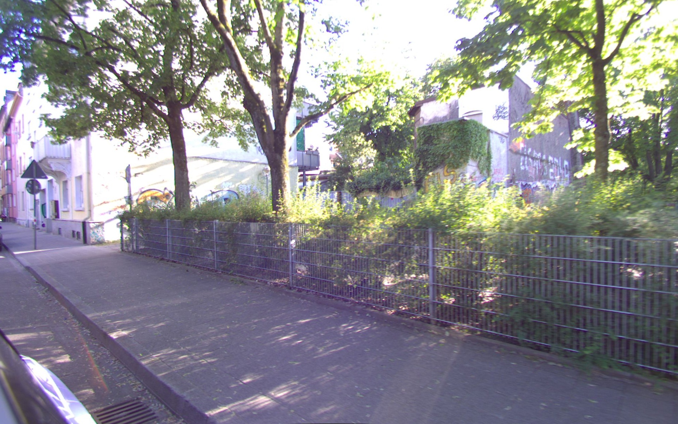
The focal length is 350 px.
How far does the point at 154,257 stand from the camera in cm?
985

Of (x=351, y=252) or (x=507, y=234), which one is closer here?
(x=507, y=234)

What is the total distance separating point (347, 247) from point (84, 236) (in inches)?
575

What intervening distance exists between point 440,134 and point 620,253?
13201mm

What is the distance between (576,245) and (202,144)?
704 inches

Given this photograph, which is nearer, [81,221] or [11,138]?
[81,221]

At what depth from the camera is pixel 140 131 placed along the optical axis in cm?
1606

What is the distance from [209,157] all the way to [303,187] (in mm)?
13603

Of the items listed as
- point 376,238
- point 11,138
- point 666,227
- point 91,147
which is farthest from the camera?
point 11,138

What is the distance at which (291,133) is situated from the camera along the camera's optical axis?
713 centimetres

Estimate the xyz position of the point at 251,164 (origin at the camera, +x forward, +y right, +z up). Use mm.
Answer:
(20169, -4708, 2604)

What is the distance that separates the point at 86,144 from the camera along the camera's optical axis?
1492cm

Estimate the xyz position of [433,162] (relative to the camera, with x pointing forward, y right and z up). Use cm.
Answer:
(1538, 434, 207)

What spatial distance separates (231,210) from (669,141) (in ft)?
158

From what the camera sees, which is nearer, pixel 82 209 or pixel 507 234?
pixel 507 234

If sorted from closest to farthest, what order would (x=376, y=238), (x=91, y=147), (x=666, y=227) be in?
(x=666, y=227)
(x=376, y=238)
(x=91, y=147)

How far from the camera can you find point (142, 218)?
411 inches

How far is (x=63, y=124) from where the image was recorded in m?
10.8

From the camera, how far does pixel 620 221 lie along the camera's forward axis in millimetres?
3521

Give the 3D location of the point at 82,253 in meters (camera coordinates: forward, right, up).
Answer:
(12.29, -8.77, -1.44)

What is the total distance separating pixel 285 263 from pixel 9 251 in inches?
556

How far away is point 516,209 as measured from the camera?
4.11 metres

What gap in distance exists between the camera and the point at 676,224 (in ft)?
10.1
